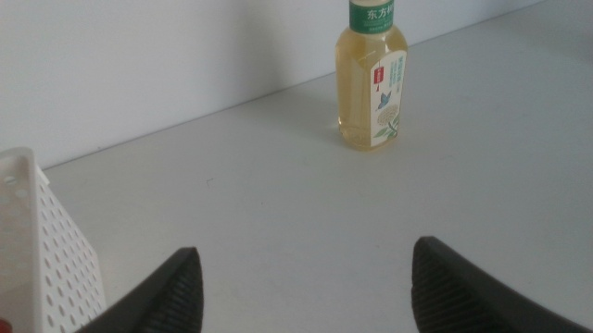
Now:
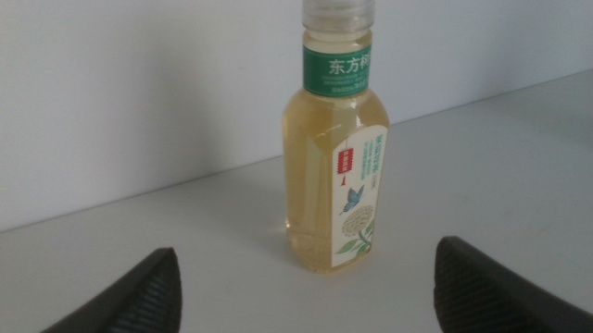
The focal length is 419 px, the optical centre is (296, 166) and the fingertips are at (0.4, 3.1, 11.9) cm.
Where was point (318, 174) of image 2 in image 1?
[361, 85]
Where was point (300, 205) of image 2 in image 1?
[348, 108]
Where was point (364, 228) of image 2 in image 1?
[392, 120]
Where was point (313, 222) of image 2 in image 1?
[357, 118]
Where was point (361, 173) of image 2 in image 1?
[389, 83]
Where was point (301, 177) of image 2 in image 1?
[350, 87]
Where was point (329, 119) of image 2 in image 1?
[367, 48]
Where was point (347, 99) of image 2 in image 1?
[379, 34]
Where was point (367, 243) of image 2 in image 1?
[394, 131]
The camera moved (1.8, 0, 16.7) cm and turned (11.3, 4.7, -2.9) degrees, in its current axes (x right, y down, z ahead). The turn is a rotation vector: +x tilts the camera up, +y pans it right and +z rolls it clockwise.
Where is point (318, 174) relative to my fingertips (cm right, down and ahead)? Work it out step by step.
In image 1: (361, 85)
Lens distortion: small
Without the rotation = (361, 85) rotated by (-11.3, -4.7, 2.9) degrees = (327, 171)
Disparity in x = 327 - 318 = 9 px, too small to triangulate
Depth ≈ 27.6 cm
Right of the camera = (x - centre x) * depth / focal length = (318 - 296) * 27.6 / 419 = 1.4 cm
Down from the camera = (y - centre y) * depth / focal length = (174 - 166) * 27.6 / 419 = 0.5 cm
Offset = (right, down, depth) - fingertips = (1.4, 0.5, 27.6) - (0.4, 3.1, 11.9) = (1.0, -2.6, 15.7) cm
Would the fingertips close on that exact spot? no
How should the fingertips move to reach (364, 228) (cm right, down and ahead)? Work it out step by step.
In image 1: (392, 120)
Lens distortion: small
Without the rotation = (392, 120) rotated by (-11.3, -4.7, 2.9) degrees = (356, 207)
Disparity in y = 207 - 228 = -21 px
Pixels from centre = 207 - 166 = 41 px
Depth = (focal length * move down - pixels from centre * move ahead) / disparity = (419 * 0 - 41 * 16.7) / (-21) = (0 - 684.7) / (-21) = -684.7 / (-21) = 32.6 cm
Right of the camera = (x - centre x) * depth / focal length = (364 - 296) * 32.6 / 419 = 5.3 cm
Down from the camera = (y - centre y) * depth / focal length = (228 - 166) * 32.6 / 419 = 4.8 cm
Offset = (right, down, depth) - fingertips = (5.3, 4.8, 32.6) - (0.4, 3.1, 11.9) = (4.9, 1.7, 20.7) cm
Would the fingertips close on that exact spot? no
